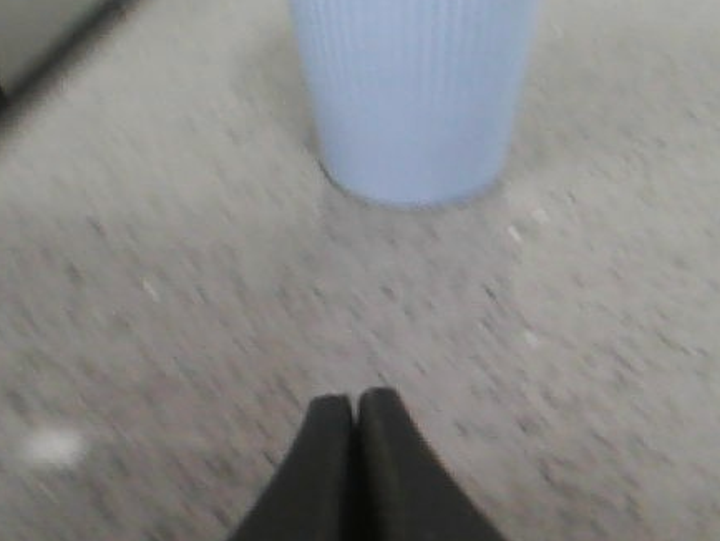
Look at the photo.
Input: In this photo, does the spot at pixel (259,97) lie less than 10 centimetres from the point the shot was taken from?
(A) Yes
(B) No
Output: (B)
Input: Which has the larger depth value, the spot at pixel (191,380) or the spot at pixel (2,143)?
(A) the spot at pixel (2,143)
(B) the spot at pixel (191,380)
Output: (A)
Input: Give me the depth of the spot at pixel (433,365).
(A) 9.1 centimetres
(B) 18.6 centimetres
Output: (B)
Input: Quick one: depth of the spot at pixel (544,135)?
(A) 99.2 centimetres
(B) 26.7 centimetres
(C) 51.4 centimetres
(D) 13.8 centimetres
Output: (B)
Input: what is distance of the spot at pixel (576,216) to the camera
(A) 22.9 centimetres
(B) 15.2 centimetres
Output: (A)
